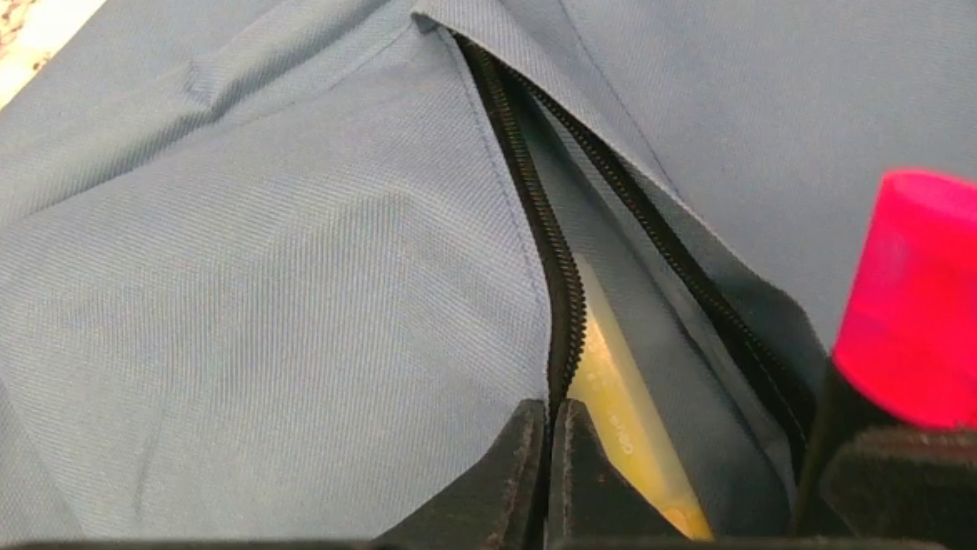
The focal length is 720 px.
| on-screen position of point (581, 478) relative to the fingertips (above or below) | Below |
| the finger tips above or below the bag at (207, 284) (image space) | Below |
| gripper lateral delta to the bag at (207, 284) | Left: 0.089 m |
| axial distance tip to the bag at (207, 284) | 0.044 m |
